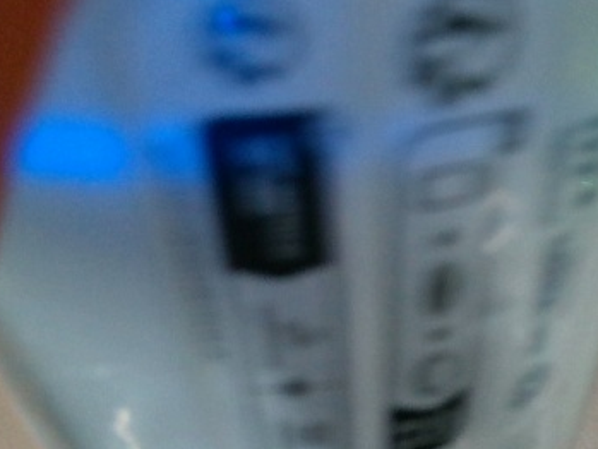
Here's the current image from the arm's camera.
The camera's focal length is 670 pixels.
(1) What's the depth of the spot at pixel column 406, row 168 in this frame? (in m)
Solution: 0.092 metres
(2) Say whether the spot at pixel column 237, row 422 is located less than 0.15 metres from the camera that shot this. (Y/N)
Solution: Y
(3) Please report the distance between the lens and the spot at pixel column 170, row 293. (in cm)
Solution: 9.6 centimetres
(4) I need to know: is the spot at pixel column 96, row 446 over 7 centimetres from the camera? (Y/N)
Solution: Y
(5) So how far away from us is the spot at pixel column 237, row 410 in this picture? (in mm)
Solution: 95 millimetres
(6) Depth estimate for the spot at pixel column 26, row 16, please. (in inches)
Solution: 3.6 inches
